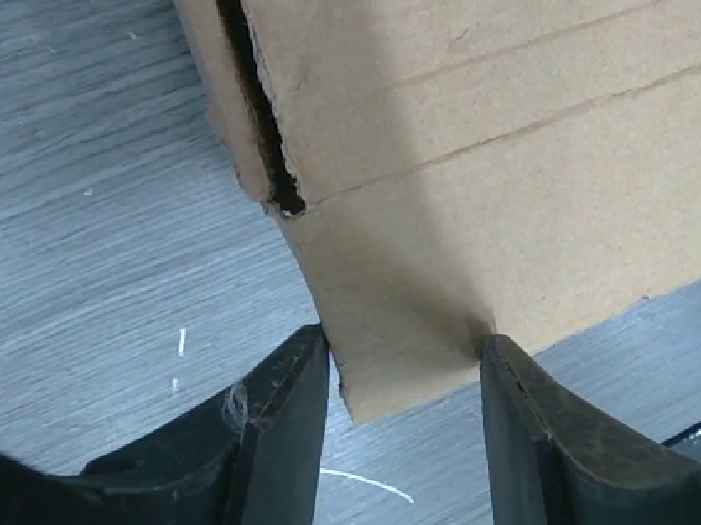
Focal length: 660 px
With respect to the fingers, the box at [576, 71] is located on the right.
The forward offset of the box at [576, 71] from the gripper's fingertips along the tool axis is 29 millimetres.
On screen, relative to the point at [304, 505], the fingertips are higher.
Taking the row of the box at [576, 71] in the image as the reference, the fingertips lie below it.
